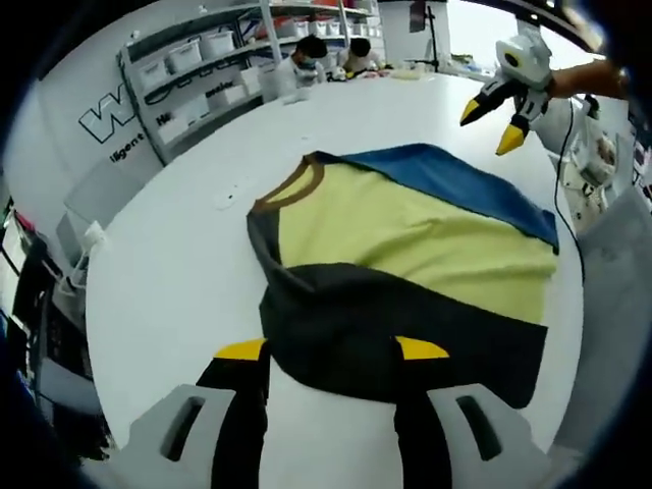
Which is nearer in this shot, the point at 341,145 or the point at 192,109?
the point at 341,145

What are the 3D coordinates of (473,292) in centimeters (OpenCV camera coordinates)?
(14.5, 5.0, 18.2)

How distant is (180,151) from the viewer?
1751mm

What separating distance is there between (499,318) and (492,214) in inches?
5.77

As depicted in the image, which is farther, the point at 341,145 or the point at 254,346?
the point at 341,145

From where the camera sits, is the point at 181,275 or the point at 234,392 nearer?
the point at 234,392

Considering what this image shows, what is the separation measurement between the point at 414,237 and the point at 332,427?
0.21 meters

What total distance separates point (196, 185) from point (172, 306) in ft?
1.06

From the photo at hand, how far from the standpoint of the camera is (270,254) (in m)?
0.25

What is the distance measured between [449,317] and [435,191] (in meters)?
0.18

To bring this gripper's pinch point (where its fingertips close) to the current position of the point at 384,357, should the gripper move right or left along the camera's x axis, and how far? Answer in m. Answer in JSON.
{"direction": "right", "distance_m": 0.048}

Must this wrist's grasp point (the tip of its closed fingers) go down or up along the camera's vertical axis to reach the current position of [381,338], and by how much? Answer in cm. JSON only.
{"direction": "down", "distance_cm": 3.1}

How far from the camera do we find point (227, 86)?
1.91 m

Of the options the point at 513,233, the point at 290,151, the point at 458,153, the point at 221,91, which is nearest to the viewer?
the point at 513,233

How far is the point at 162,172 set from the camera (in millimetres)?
620

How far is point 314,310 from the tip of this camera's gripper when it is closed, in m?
0.05

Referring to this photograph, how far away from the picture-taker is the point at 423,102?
58.1 centimetres

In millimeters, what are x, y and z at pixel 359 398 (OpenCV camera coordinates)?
(24, 128, 145)

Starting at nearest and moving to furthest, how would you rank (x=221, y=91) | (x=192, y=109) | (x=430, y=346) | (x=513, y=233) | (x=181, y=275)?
1. (x=430, y=346)
2. (x=513, y=233)
3. (x=181, y=275)
4. (x=192, y=109)
5. (x=221, y=91)

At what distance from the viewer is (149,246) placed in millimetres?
329

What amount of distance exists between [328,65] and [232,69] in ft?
4.45

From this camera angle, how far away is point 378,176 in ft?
1.02

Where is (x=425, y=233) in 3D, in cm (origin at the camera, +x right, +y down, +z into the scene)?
(10.8, -1.1, 22.9)

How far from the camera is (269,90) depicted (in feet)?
4.64

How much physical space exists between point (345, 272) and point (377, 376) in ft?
0.32

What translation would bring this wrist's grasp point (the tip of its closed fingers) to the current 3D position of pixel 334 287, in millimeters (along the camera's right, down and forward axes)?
(6, -12, 63)

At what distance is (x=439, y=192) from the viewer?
0.28 meters
